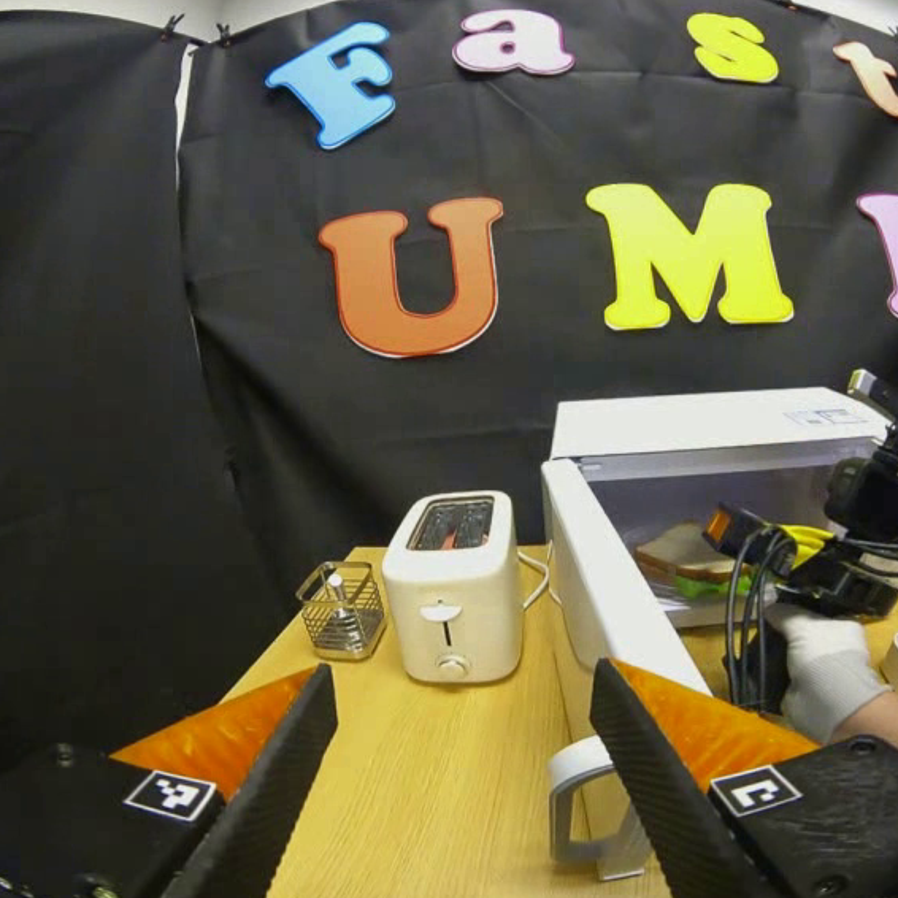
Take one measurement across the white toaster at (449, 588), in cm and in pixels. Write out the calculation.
Real size ≈ 12.5 cm
Opposite edges: (386, 595), (519, 582)
Size in the image = √((519 − 386)² + (595 − 582)²) = 134 px
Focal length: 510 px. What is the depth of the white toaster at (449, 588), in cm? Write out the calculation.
Distance = focal length × real size ÷ size in the image = 510 × 12.5 ÷ 134 = 47.6 cm
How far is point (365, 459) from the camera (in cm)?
85.4
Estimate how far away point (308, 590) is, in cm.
57.1
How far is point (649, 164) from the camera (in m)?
0.708
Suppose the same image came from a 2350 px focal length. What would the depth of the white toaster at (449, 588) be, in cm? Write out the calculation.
Distance = focal length × real size ÷ size in the image = 2350 × 12.5 ÷ 134 = 219.2 cm
